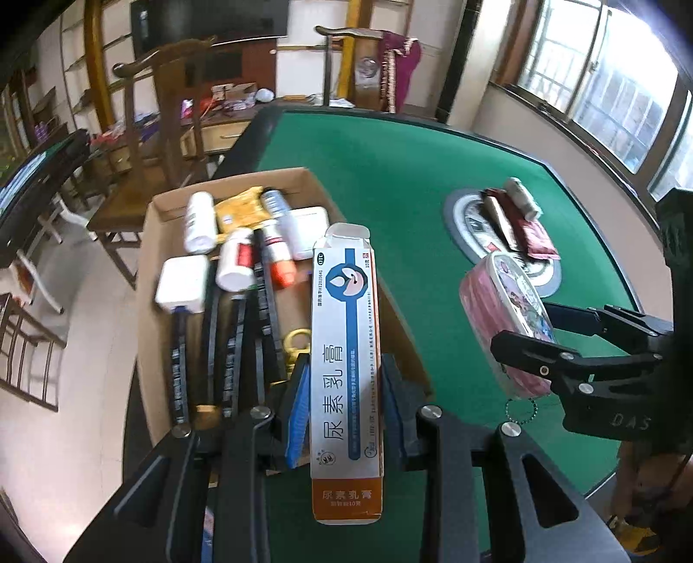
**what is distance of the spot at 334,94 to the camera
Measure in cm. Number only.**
170.9

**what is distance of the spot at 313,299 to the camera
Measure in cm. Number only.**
11.5

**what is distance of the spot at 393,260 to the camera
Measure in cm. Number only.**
29.5

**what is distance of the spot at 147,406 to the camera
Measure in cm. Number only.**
13.6

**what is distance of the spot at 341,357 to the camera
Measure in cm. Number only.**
10.6

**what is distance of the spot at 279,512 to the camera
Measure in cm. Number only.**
14.7

